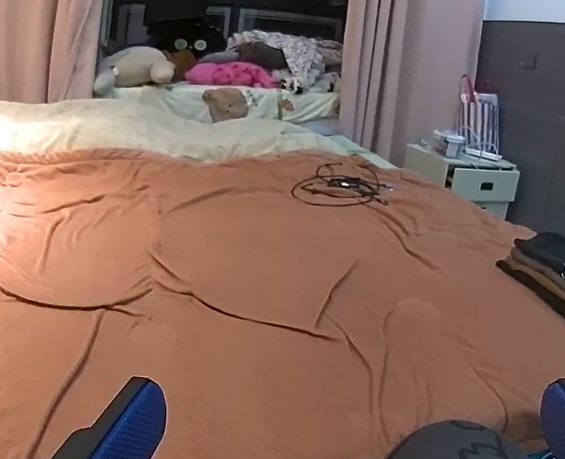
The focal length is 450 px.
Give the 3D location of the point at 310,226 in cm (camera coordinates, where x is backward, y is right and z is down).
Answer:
(-90.3, 5.6, -0.5)

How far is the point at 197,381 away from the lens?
44.9cm

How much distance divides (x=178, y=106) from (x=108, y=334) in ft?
4.637

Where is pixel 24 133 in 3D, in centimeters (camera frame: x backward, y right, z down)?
(-108.0, -71.4, -26.3)

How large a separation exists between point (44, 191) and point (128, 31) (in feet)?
4.982

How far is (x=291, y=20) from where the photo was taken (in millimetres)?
2589

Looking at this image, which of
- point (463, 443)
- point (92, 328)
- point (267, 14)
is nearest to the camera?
point (463, 443)

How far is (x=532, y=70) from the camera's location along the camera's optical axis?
1.705m

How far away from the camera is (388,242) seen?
0.853 m

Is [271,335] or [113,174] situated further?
[113,174]

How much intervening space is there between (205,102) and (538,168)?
144.8cm

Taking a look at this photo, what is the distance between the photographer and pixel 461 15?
5.992 ft

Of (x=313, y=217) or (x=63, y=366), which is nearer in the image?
(x=63, y=366)

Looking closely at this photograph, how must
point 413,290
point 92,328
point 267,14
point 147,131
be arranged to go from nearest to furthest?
point 92,328 < point 413,290 < point 147,131 < point 267,14

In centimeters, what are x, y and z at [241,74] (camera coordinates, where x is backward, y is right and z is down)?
(-191.2, -19.5, -67.8)

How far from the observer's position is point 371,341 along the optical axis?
52.8 cm

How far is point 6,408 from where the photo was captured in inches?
14.64

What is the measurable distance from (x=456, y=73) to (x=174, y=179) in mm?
1480

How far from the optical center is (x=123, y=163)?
1.117 m

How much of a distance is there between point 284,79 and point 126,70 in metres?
0.695

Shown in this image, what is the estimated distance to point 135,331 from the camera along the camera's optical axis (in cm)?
52.8

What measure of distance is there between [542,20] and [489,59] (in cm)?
38.0

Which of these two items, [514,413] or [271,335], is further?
[271,335]
